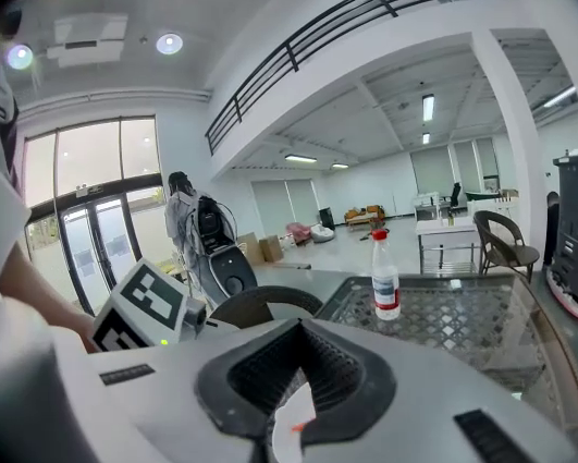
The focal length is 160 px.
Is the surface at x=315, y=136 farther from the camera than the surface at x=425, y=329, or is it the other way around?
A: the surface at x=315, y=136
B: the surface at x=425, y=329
A
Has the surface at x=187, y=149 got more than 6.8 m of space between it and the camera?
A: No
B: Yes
A
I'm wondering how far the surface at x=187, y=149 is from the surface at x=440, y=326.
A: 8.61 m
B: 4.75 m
B
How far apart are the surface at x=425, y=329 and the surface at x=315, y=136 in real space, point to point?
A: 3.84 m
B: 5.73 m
A
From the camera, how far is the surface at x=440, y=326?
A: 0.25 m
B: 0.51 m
A
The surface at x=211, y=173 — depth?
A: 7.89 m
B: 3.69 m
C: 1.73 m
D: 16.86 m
B
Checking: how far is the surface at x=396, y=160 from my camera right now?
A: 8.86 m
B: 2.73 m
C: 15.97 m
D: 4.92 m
D
